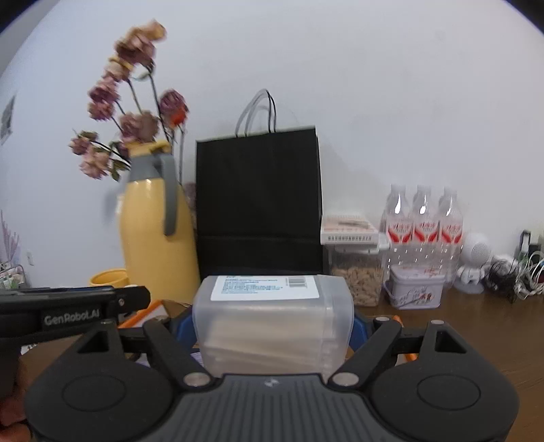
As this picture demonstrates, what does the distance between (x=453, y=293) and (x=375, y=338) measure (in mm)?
519

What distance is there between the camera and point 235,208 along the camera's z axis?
1.590ft

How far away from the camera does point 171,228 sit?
369mm

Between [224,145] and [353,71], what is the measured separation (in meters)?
0.338

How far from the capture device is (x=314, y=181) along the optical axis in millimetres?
422

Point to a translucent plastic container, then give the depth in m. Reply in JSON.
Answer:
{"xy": [272, 326], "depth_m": 0.094}

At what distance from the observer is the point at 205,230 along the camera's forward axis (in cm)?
51.0

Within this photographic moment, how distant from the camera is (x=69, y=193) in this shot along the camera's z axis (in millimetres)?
747

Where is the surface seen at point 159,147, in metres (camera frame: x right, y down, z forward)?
(-0.183, -0.159, 0.360)

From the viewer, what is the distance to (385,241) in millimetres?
403

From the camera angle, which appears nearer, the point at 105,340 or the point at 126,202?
the point at 105,340

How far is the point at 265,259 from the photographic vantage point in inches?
19.08

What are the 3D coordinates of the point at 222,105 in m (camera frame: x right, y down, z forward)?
(-0.123, -0.339, 0.540)

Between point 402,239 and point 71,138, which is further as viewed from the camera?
point 71,138

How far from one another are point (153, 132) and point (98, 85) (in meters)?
0.164

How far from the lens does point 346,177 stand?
1.706 feet

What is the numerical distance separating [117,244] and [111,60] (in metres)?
0.573

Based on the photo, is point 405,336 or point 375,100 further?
point 375,100
